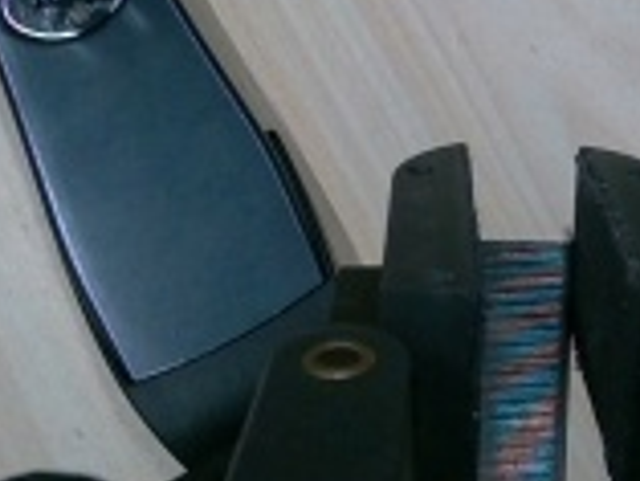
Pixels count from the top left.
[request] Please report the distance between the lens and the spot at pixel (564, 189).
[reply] Approx. 7.6 in
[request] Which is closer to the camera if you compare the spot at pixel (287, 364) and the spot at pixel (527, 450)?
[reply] The spot at pixel (287, 364)
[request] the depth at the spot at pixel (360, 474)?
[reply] Approx. 2.3 in
